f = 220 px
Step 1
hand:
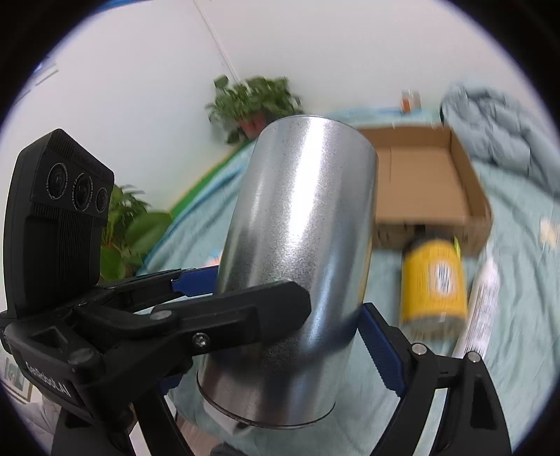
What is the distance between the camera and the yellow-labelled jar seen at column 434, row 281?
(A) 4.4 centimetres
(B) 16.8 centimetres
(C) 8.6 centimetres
(B) 16.8 centimetres
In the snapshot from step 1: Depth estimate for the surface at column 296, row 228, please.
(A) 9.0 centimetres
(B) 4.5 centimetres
(A) 9.0 centimetres
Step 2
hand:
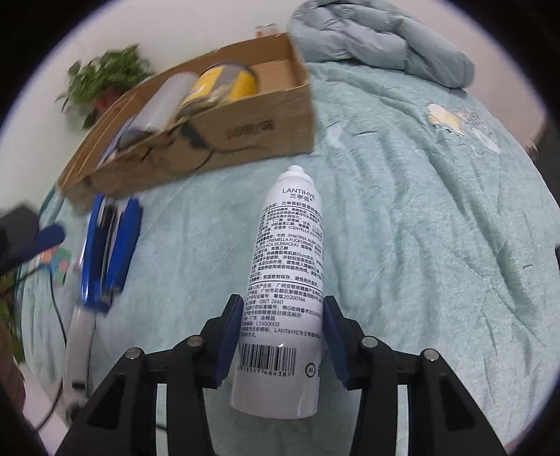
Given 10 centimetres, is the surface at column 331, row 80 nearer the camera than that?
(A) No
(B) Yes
(A) No
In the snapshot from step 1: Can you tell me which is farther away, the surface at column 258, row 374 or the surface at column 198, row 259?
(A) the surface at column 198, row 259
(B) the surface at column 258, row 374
(A) the surface at column 198, row 259
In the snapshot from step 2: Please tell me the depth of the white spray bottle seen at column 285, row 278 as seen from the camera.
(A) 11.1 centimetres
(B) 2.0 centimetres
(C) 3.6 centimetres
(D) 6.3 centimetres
(A) 11.1 centimetres
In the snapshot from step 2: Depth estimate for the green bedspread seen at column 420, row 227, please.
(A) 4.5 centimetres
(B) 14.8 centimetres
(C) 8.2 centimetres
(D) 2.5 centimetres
(B) 14.8 centimetres
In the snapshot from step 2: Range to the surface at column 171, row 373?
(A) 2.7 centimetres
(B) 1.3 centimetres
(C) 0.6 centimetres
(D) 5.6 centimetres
(D) 5.6 centimetres
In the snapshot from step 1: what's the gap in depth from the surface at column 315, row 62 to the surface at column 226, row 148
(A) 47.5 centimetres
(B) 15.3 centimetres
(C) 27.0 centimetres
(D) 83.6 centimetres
(C) 27.0 centimetres
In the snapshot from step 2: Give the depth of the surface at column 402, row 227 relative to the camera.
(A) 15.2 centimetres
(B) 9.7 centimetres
(A) 15.2 centimetres
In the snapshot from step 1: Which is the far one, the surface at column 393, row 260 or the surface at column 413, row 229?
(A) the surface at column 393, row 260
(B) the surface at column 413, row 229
(A) the surface at column 393, row 260
